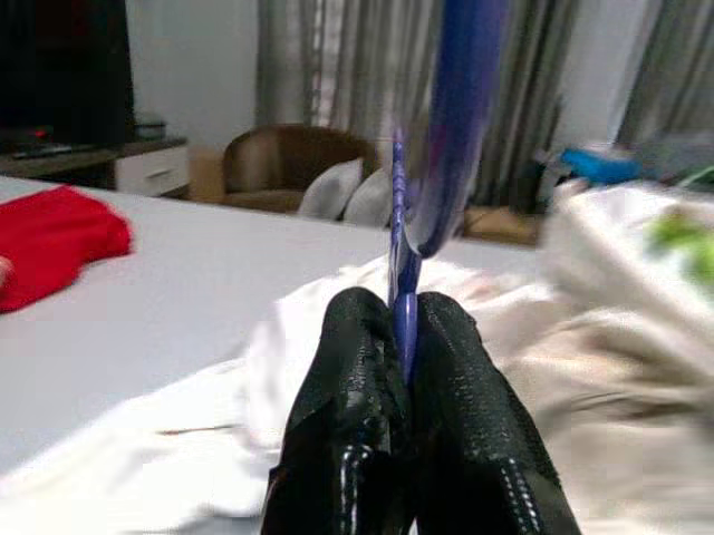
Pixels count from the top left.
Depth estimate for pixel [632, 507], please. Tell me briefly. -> Roughly 21.1 cm.
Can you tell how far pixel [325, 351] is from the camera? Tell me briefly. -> Estimated at 7.6 cm.
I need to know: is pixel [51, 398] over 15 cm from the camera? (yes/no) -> Yes.
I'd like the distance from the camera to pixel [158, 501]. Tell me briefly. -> I'd estimate 22.8 cm.
